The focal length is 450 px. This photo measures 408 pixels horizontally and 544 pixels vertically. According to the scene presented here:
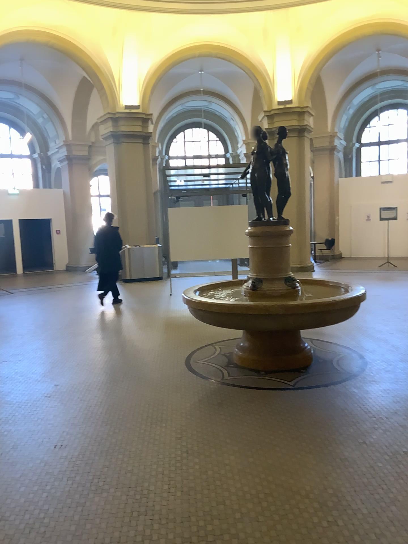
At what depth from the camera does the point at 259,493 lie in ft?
8.40

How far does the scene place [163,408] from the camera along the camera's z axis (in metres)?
3.77

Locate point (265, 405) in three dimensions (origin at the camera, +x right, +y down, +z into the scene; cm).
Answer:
(52, 116, 374)

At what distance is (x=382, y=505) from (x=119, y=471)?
5.07 ft

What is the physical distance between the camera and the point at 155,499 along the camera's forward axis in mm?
2533

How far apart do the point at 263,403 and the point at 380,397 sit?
985 mm

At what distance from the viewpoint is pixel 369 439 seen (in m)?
3.10

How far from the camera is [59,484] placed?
8.92 feet

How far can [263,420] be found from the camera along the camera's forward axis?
3.47m

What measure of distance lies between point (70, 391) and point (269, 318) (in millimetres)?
1970

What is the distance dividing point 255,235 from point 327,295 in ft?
3.32

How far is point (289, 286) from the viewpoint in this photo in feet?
15.7

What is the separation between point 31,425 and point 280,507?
2078mm

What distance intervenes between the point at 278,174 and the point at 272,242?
72 cm

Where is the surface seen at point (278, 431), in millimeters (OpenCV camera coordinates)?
(549, 1206, 3285)

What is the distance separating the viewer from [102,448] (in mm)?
3129

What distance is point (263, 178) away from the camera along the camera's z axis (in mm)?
4895

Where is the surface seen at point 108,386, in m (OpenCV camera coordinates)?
(-0.90, 1.14, 4.27)
